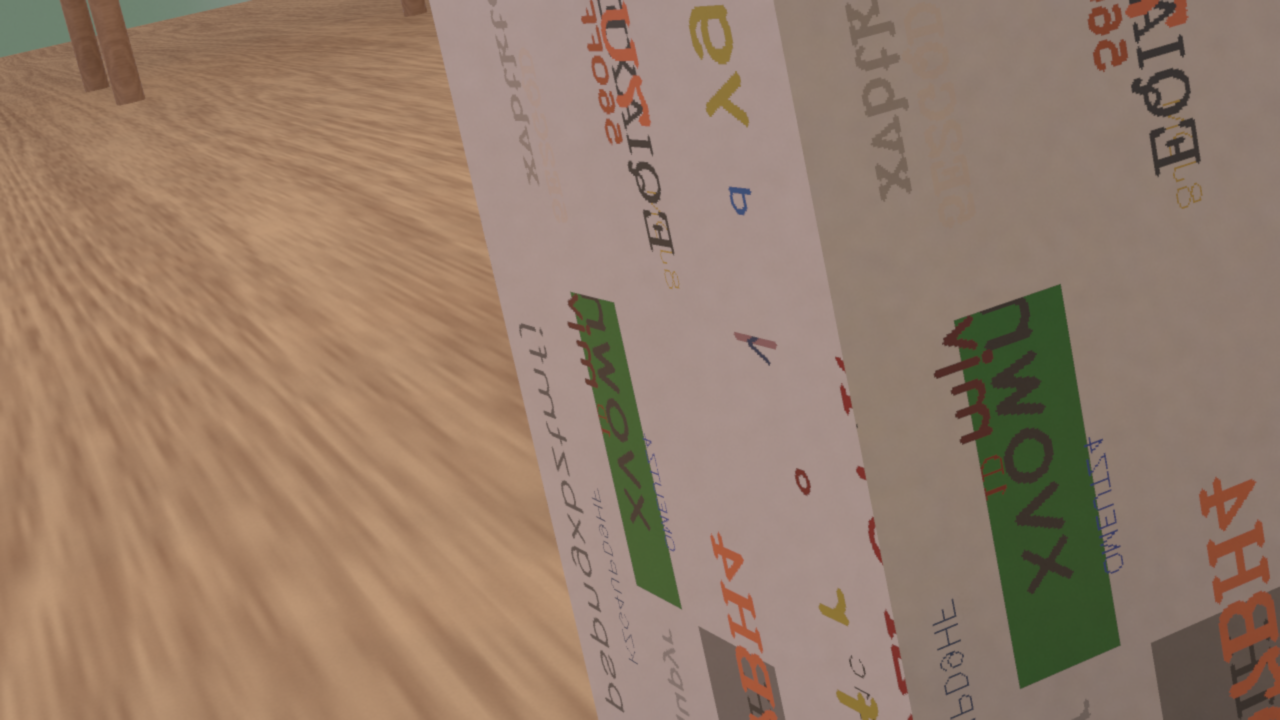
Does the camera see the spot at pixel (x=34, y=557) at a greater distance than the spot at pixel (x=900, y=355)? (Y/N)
Y

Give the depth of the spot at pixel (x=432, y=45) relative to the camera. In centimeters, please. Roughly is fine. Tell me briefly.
Estimated at 179 cm.

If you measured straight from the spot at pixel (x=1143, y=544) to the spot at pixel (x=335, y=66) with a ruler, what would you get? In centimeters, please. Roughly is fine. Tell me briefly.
Around 164 cm.

